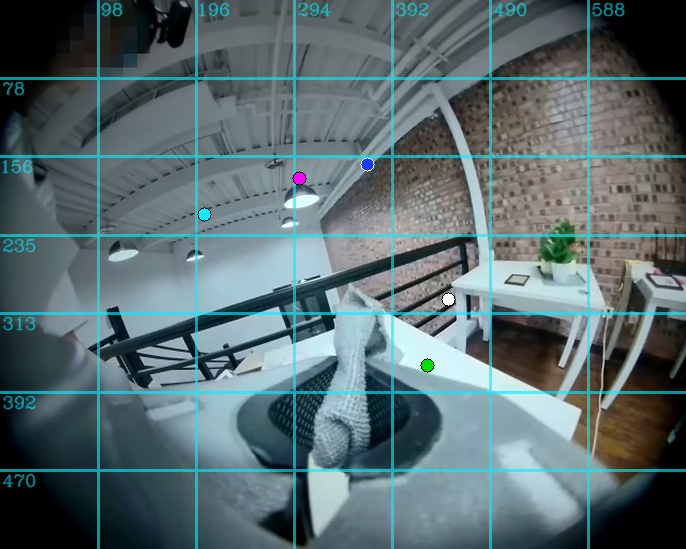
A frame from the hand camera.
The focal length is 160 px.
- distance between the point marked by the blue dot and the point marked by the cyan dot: 3.99 m
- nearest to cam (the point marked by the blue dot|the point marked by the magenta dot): The point marked by the blue dot
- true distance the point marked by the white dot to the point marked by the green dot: 1.81 m
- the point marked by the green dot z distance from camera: 0.40 m
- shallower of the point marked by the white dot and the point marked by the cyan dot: The point marked by the white dot
